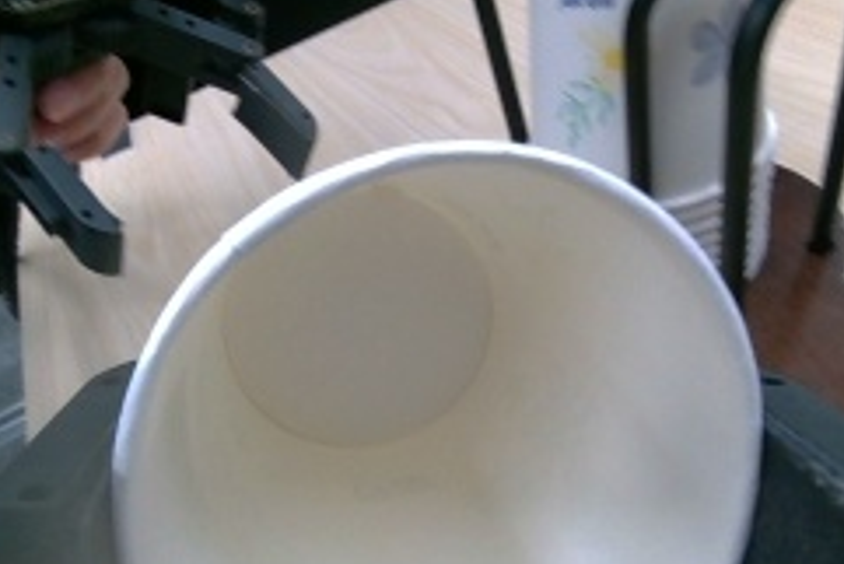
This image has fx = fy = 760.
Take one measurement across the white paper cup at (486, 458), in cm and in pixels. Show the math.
Actual size ≈ 6.5 cm
Endpoints: (113, 458), (758, 458)
Size in pixels = 758 - 113 = 645 px
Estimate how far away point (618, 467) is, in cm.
9.8
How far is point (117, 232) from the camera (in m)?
0.22
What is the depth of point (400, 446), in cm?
14.7
